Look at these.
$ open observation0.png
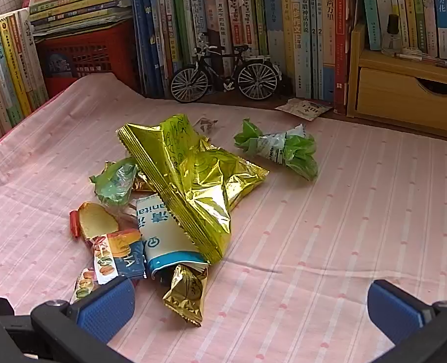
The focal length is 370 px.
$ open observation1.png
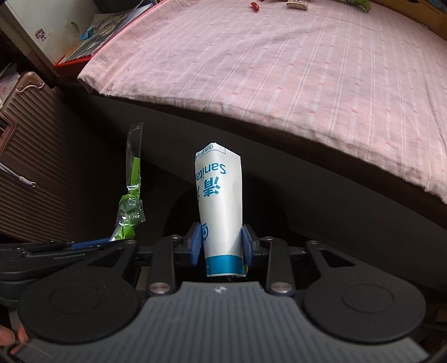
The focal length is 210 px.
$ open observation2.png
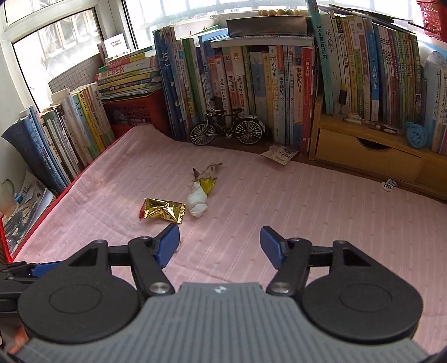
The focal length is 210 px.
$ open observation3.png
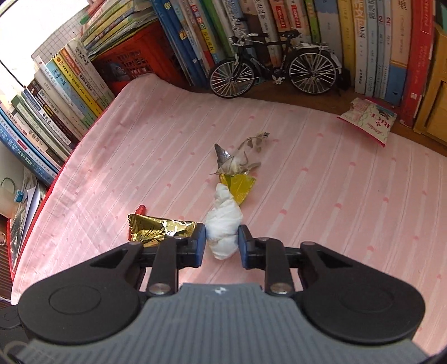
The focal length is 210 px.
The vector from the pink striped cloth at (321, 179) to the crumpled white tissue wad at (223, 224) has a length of 10.7 centimetres.
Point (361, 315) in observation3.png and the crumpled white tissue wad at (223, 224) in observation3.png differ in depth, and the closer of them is point (361, 315) in observation3.png.
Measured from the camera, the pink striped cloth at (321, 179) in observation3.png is 18.0 centimetres away.
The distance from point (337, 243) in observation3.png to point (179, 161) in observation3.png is 19.8 centimetres.
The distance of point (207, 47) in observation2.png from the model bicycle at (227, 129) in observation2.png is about 19.8 centimetres.
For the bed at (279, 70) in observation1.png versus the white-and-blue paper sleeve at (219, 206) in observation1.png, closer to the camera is the white-and-blue paper sleeve.
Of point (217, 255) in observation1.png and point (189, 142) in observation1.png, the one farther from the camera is point (189, 142) in observation1.png.
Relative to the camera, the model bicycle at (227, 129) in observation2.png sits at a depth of 48.3 centimetres.
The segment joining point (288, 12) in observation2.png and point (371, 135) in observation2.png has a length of 30.2 centimetres.
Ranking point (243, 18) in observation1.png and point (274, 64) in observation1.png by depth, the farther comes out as point (243, 18) in observation1.png.
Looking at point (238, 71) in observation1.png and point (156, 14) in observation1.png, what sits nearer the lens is point (238, 71) in observation1.png.
